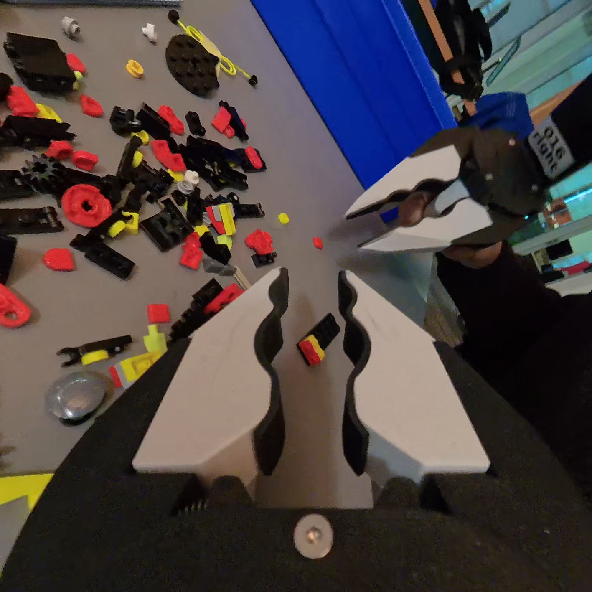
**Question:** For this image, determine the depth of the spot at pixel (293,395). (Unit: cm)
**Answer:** Approximately 19.2 cm.

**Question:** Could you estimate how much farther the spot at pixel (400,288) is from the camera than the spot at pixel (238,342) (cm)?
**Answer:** 28.0 cm behind.

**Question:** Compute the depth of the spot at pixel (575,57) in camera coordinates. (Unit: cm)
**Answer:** 423.0 cm or so.

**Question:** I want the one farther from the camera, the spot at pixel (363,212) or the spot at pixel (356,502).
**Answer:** The spot at pixel (363,212) is farther.

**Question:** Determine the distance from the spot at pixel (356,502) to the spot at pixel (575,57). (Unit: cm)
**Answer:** Looks like 629.4 cm.

